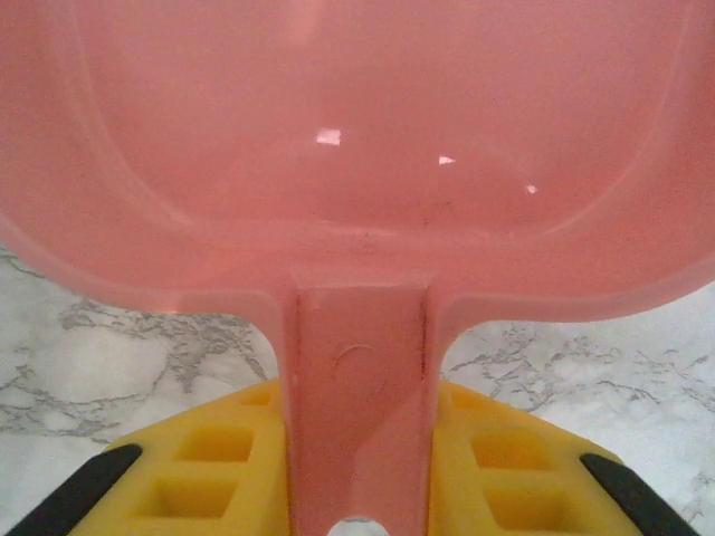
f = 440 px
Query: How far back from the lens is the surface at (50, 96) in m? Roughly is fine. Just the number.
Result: 0.08
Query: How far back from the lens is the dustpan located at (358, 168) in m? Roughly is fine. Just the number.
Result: 0.09
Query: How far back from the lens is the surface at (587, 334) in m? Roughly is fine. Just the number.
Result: 0.17
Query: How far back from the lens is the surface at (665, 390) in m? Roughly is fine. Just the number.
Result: 0.18
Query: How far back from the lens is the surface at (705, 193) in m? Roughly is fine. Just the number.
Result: 0.07
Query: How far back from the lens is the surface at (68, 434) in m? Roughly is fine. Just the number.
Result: 0.13
